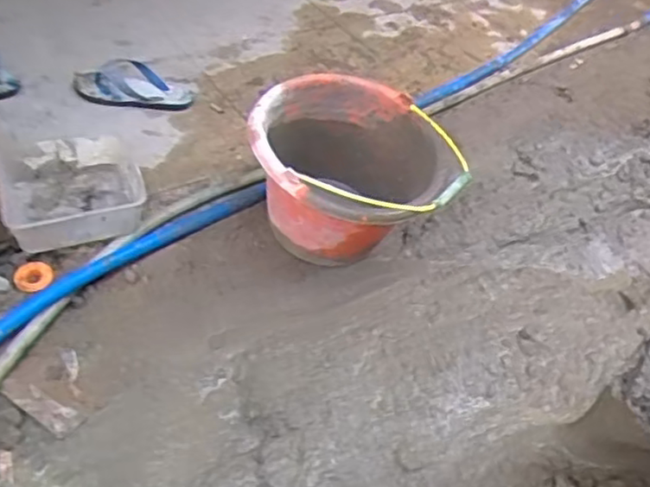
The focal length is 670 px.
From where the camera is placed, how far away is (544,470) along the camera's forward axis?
0.789 m

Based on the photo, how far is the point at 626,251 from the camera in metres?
1.296

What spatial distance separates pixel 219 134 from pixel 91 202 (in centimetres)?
31.2

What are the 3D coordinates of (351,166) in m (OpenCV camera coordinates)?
(0.043, -0.127, 1.093)

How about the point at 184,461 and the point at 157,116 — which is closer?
the point at 184,461

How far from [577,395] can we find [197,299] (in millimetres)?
552

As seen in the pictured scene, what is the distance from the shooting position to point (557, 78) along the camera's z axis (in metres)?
1.641

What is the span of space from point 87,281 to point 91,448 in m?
0.243

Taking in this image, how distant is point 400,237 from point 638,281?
1.524 feet

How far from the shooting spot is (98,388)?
2.954 feet

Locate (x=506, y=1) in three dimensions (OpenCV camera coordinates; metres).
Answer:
(0.545, -0.730, 2.008)

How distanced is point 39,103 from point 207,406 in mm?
720

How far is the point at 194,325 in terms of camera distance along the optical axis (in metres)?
0.972

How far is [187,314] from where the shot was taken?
0.987 metres

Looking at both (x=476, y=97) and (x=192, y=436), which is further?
(x=476, y=97)

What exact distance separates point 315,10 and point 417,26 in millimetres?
271

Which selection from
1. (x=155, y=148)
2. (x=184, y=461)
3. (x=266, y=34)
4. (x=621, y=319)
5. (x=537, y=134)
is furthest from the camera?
(x=266, y=34)

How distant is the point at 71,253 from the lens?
1.031m

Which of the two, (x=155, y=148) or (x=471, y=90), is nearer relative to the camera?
(x=155, y=148)

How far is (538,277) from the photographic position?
1.092 m

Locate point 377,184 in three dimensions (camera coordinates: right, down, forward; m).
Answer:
(0.086, -0.098, 1.102)

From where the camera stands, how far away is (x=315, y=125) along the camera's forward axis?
107.9 cm

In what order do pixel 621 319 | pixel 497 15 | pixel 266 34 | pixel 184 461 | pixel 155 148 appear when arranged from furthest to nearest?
pixel 497 15, pixel 266 34, pixel 155 148, pixel 621 319, pixel 184 461
